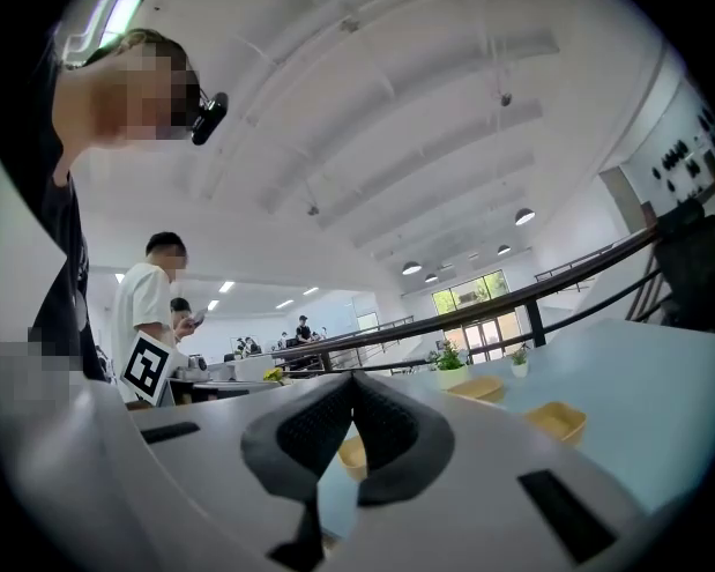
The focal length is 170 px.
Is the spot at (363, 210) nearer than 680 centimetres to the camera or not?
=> yes
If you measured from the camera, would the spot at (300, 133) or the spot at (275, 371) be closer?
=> the spot at (275, 371)
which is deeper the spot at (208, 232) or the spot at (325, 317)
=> the spot at (325, 317)
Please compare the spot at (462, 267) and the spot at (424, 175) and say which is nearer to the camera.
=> the spot at (424, 175)
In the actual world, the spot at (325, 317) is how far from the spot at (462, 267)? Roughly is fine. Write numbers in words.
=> five hundred twenty centimetres
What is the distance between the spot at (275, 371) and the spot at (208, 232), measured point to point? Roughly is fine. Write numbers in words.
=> two hundred fifty-seven centimetres
